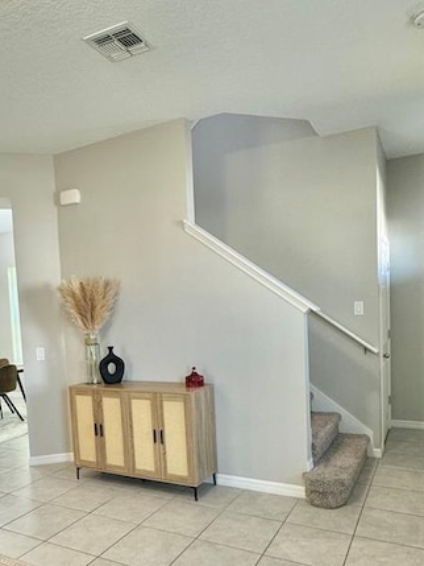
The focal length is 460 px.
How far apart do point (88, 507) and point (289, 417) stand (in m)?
1.67

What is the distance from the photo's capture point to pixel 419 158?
5.36 metres

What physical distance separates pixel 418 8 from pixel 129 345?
2976 mm

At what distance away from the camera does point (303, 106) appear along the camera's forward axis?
3.82 m

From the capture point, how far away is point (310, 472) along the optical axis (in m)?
3.32

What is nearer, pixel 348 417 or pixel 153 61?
pixel 153 61

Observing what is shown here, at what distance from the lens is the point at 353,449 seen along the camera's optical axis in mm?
3858

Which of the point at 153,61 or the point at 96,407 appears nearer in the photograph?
the point at 153,61

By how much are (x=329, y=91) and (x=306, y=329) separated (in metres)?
1.71

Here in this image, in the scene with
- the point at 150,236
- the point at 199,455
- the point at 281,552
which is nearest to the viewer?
the point at 281,552

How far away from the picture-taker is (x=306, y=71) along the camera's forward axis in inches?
128

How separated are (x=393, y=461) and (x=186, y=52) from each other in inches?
144

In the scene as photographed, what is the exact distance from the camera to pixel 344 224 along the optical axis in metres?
4.43

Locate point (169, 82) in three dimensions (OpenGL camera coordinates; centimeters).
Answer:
(-31, 130, -323)

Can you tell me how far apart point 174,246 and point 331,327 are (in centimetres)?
174

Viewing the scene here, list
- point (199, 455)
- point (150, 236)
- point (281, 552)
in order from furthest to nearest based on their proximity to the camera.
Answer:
point (150, 236) > point (199, 455) > point (281, 552)

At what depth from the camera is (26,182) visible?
4.40 meters

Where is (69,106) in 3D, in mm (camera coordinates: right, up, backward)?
(-1055, 1249, -3437)

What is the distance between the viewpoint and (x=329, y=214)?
14.8ft

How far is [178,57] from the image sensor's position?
2.90 m

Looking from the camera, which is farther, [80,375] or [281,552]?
[80,375]

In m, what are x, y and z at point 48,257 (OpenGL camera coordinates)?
(-1.60, 0.22, -4.38)

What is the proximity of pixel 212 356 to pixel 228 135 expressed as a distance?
2.45 meters
